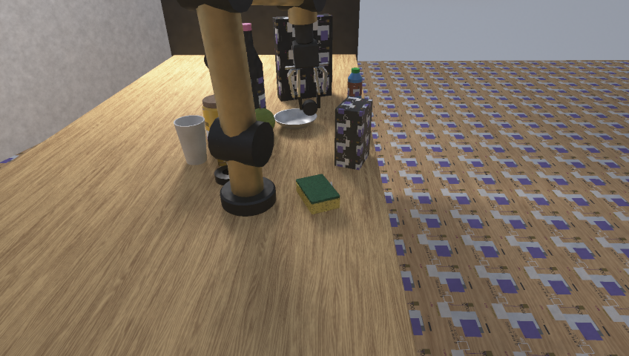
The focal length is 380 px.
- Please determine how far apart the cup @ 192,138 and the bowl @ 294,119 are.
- About 39.3 cm.
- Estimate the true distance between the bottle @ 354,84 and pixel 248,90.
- About 75.7 cm.
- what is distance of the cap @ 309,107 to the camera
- About 107.7 cm.
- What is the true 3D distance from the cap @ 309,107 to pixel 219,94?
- About 41.7 cm.
